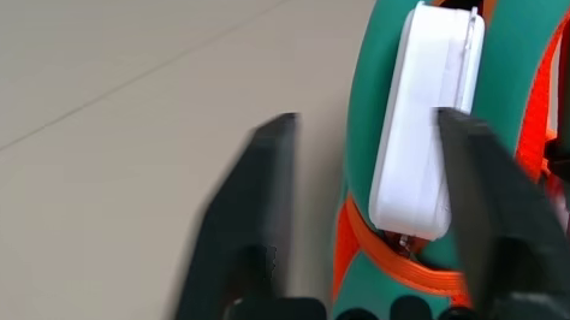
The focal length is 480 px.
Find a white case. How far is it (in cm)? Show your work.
Pixel: (441, 41)
Edges: (404, 233), (448, 9)
Span in the image = √((448 − 404)² + (233 − 9)²) = 228 px
Physical span ≈ 8.8 cm
Distance = focal length × physical span ÷ span in the image = 480 × 8.8 ÷ 228 = 18.5 cm
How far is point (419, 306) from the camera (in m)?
0.07
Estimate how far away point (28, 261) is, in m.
0.30
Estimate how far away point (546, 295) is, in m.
0.07
